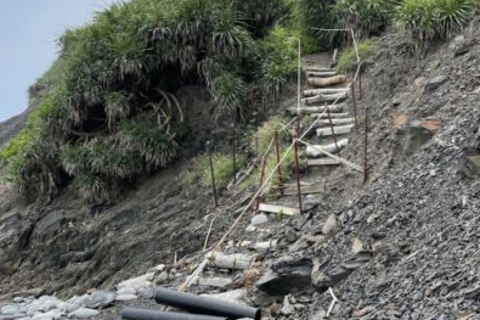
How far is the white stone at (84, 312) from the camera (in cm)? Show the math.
Opposite edges: (69, 314), (98, 314)
Real span ≈ 30.9 cm
Apparent span = 98 - 69 = 29 px
Focal length ≈ 660 px
Distance = focal length * real span / apparent span = 660 * 30.9 / 29 = 703.2 cm
